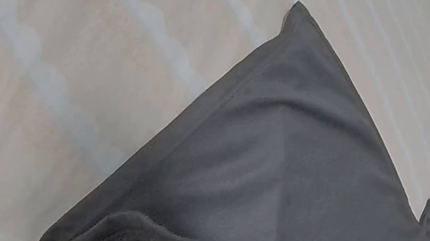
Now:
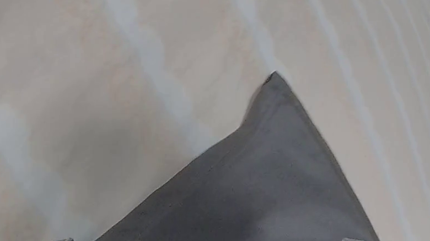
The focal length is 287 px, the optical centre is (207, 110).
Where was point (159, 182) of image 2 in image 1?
[238, 59]
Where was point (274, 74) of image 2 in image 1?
[297, 2]
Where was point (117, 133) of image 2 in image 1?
[213, 27]
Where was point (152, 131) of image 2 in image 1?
[232, 28]
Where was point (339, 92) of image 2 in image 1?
[340, 23]
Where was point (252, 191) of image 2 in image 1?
[293, 70]
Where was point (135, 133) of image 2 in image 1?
[223, 28]
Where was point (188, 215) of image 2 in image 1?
[259, 78]
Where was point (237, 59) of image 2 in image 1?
out of view
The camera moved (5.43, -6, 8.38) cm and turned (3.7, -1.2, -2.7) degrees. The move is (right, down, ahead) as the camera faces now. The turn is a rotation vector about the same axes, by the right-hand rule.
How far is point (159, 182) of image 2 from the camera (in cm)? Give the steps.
Match in image 1: (238, 59)
Lens distortion: small
With the camera's turn undone = (238, 59) rotated by (-3.7, 1.2, 2.7) degrees = (246, 79)
Shift in y = 79 - 182 = -103 px
Pixels from centre = 79 - 110 = -31 px
Depth = (focal length * move down - pixels from centre * move ahead) / shift = (287 * (-6) - (-31) * 8.38) / (-103) = (-1722 - (-259.78)) / (-103) = -1462.22 / (-103) = 14.2 cm
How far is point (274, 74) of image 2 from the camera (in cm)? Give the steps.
Match in image 1: (297, 2)
Lens distortion: too large to triangulate
Depth by eye: about 18.7 cm
